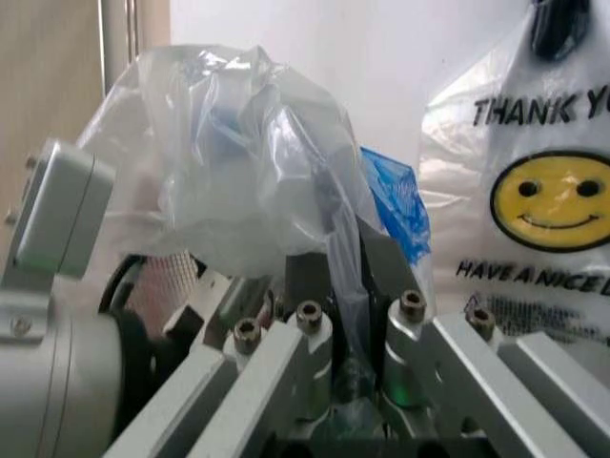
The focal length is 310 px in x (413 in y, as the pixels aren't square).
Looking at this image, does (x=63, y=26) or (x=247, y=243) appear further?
(x=63, y=26)

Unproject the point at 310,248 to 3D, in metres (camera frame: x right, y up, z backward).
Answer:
(0.003, -0.005, -0.112)

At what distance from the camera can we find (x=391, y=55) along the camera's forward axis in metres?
0.465

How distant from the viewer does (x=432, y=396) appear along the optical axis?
0.083 m

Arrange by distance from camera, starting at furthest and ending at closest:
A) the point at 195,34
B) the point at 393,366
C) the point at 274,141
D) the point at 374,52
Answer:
the point at 195,34
the point at 374,52
the point at 274,141
the point at 393,366

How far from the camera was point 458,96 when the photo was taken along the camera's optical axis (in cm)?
40.0

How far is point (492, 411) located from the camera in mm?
61

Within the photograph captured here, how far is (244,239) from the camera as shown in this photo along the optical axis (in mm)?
135

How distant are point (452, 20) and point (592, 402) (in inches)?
17.76

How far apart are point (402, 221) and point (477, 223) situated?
282mm

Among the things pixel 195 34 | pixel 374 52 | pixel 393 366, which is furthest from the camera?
pixel 195 34

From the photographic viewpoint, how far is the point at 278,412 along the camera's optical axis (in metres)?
0.070

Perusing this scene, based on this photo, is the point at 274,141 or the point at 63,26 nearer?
the point at 274,141

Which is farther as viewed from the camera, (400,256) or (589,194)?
(589,194)

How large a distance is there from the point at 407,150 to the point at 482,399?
42.7cm

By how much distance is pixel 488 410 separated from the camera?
0.062 m

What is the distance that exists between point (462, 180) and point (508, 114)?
7.4 cm

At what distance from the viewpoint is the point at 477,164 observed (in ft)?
1.252

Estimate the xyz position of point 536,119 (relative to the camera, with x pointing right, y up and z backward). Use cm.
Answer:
(27.2, 9.6, -35.7)

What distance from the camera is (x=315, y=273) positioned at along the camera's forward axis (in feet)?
0.348

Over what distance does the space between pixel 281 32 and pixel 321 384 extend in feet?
1.928

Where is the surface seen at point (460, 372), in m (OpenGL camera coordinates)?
(0.036, -0.024, -0.070)

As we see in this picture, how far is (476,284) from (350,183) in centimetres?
34.6
